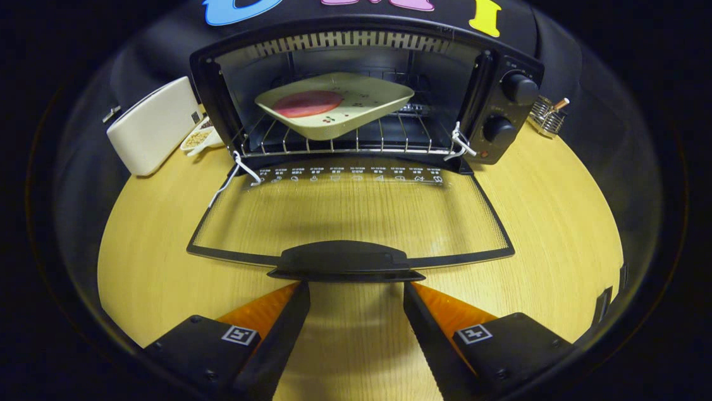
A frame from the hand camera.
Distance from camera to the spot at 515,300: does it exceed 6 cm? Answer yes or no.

yes

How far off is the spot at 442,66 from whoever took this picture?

approximately 18.2 cm

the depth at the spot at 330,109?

approximately 16.9 cm

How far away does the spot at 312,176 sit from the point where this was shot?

approximately 24.2 cm

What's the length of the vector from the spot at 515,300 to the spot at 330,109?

approximately 28.7 cm

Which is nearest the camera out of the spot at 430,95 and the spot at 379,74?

the spot at 430,95

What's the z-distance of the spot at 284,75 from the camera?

approximately 26.2 cm

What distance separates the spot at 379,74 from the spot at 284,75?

approximately 16.0 cm

